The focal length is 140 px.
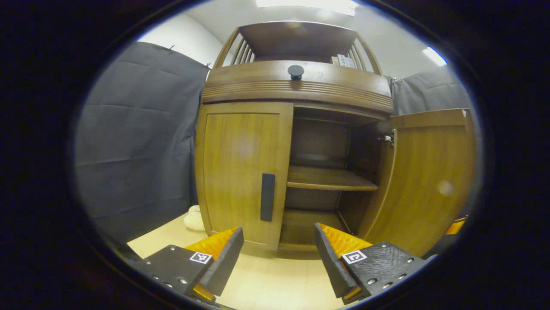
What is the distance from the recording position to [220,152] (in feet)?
1.232

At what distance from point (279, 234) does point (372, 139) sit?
484 millimetres

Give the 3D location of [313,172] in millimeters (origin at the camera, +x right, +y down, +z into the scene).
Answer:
(148, 67, 500)

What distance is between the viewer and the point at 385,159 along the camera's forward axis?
30.4 centimetres

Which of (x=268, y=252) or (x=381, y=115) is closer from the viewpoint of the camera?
(x=381, y=115)

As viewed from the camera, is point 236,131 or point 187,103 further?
point 187,103

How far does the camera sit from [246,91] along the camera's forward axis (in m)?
0.345

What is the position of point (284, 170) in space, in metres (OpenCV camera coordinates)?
(0.025, 0.040, 0.354)

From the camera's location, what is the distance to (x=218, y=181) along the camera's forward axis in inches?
15.30

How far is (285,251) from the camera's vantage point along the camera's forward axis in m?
0.491

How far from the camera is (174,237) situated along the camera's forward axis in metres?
0.424

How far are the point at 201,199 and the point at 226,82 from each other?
44.8 centimetres

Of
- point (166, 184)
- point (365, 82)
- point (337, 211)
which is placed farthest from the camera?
point (166, 184)

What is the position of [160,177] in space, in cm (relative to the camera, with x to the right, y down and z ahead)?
(-95.3, 19.5, 85.0)

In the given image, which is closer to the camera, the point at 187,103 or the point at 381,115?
the point at 381,115

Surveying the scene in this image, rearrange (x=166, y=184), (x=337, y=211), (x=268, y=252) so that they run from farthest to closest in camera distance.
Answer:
(x=166, y=184) → (x=337, y=211) → (x=268, y=252)

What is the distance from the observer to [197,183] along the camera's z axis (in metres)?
0.405

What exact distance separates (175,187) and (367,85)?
1.454 meters

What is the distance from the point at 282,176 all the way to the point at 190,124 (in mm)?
1215

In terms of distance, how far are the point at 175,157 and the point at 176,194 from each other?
1.263ft

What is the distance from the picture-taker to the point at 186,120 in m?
1.078

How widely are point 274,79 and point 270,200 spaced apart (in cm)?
37.4

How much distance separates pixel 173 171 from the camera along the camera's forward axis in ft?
3.190
